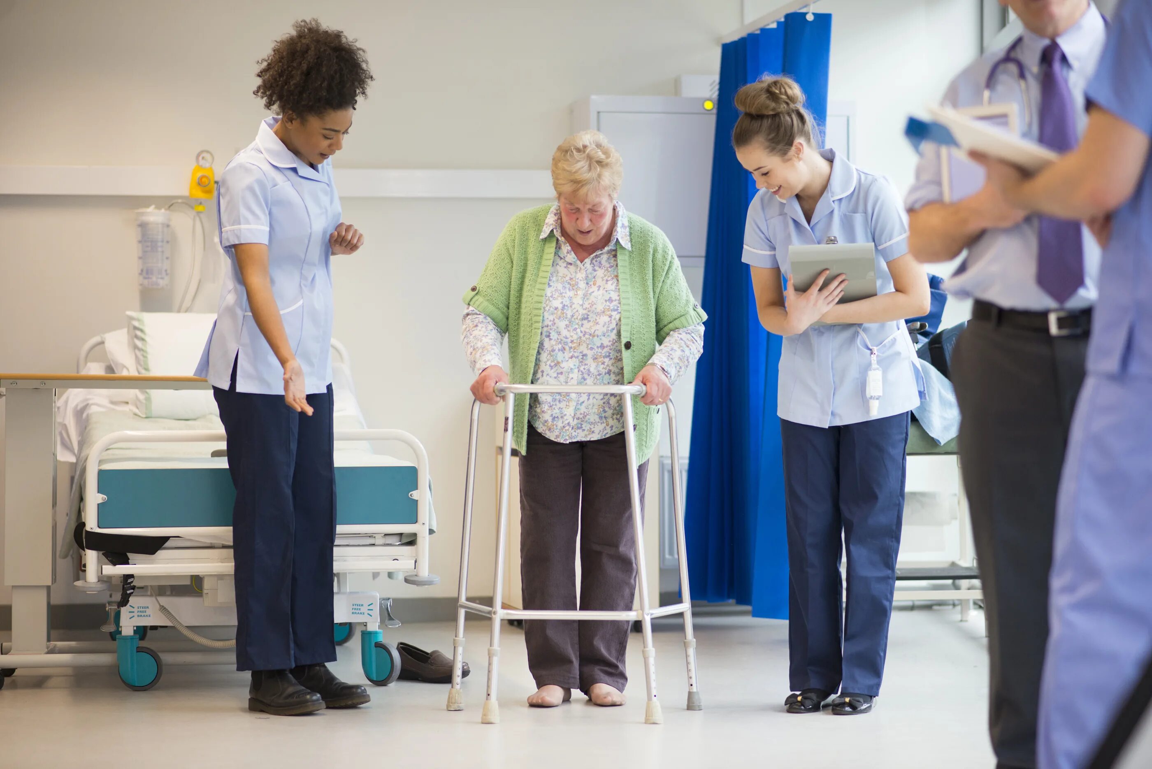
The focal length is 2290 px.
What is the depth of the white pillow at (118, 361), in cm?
828.1
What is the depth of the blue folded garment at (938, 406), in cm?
745.7
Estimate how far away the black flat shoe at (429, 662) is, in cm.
682.8
